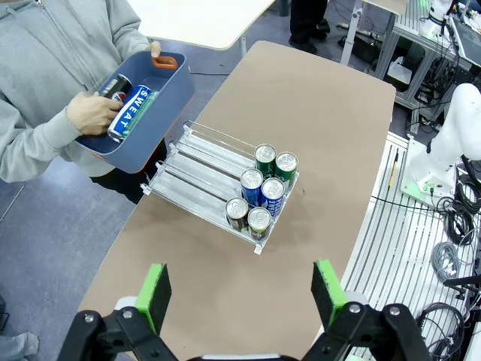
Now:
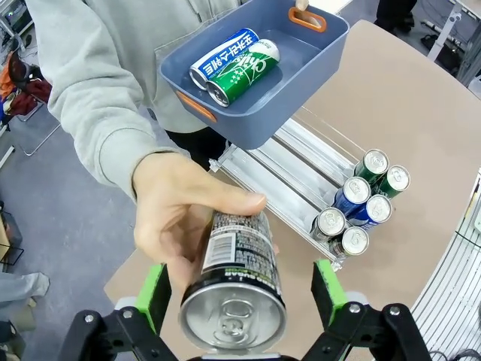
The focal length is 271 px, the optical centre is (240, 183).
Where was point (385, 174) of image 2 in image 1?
[274, 161]
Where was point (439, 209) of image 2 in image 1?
[349, 181]
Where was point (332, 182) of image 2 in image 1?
hidden
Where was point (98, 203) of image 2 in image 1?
[68, 256]
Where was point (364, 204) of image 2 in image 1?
[259, 187]
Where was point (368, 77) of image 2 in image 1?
[265, 89]
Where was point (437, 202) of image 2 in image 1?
[346, 176]
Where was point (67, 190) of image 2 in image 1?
[38, 250]
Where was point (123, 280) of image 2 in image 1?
[91, 299]
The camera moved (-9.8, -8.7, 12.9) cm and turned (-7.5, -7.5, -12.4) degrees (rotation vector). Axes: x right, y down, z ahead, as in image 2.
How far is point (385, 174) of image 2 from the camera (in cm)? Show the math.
In image 1: (274, 161)
Lens distortion: too large to triangulate
Depth by eye ≈ 47.6 cm
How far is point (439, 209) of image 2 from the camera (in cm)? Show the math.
In image 1: (349, 181)
Lens distortion: too large to triangulate
Depth by eye ≈ 55.9 cm
